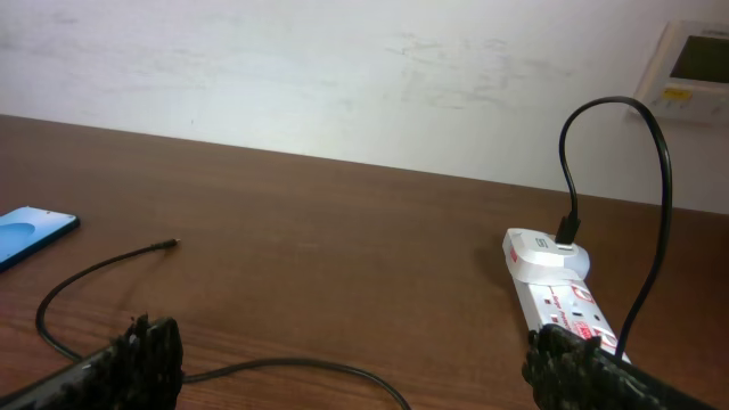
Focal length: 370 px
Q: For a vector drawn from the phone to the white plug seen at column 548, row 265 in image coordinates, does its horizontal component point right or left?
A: right
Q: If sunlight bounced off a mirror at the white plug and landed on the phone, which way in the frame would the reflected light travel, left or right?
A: left
